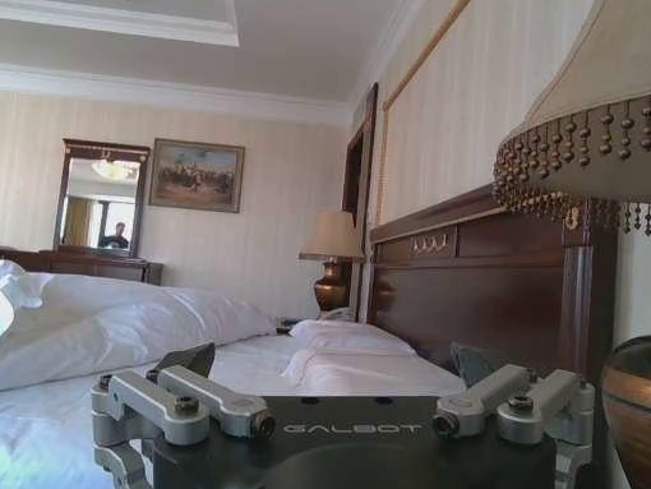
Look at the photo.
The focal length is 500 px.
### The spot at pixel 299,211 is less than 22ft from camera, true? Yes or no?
yes

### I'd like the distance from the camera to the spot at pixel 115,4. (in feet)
10.8ft

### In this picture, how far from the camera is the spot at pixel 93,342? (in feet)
4.6ft

